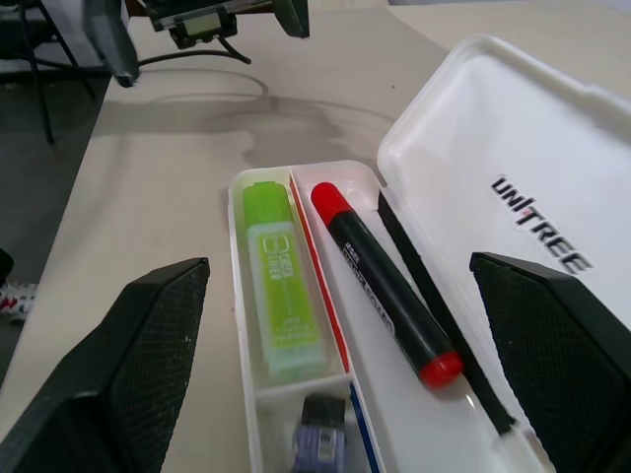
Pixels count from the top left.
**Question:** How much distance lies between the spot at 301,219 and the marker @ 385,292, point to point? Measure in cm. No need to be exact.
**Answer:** approx. 7 cm

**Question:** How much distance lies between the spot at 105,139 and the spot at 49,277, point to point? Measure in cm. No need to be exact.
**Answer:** approx. 14 cm

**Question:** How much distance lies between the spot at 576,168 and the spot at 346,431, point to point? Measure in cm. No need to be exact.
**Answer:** approx. 13 cm

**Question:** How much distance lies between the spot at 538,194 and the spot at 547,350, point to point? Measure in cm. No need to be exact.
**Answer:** approx. 11 cm

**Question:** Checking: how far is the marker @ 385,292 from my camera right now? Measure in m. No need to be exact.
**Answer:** approx. 0.18 m

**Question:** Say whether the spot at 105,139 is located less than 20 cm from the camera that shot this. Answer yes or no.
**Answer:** no

